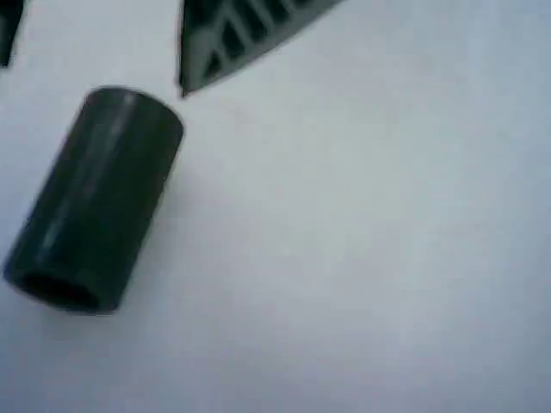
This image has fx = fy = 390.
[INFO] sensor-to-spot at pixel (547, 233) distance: 18.5 cm
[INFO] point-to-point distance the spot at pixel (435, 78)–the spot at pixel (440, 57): 0.8 cm
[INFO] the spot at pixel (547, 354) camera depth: 21.1 cm
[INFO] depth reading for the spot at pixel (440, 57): 16.0 cm
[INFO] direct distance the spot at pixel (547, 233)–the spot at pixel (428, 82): 9.5 cm
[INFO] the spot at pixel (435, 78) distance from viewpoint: 16.3 cm
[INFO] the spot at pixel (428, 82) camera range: 16.3 cm
